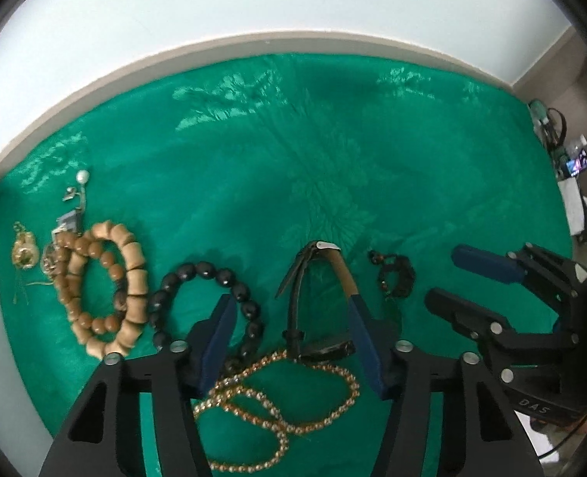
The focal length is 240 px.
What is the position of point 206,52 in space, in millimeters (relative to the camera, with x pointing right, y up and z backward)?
(-70, 152, -142)

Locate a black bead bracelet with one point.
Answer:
(208,276)

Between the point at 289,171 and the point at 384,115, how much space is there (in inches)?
4.79

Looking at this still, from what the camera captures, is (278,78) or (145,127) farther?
(278,78)

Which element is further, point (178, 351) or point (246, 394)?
point (246, 394)

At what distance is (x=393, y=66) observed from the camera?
0.665ft

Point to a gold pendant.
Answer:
(24,253)

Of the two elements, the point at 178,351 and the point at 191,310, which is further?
the point at 191,310

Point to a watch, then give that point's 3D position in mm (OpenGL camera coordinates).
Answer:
[341,269], at (29, -19, -143)

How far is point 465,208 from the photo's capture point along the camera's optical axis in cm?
19.7

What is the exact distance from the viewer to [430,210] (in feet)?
0.608

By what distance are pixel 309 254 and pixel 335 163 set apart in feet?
0.265

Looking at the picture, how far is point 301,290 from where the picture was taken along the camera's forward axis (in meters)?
0.148

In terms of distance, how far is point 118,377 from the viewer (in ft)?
0.170

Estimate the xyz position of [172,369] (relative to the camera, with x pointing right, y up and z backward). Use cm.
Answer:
(-3.9, -4.2, -6.1)

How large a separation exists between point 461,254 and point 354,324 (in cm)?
10.6

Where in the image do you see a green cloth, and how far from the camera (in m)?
(331, 157), 0.177 m

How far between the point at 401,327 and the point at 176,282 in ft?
0.521

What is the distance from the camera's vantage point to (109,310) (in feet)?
0.399

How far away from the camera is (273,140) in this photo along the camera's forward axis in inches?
6.74

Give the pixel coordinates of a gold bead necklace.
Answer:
(285, 408)

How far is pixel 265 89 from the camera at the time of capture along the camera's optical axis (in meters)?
0.167
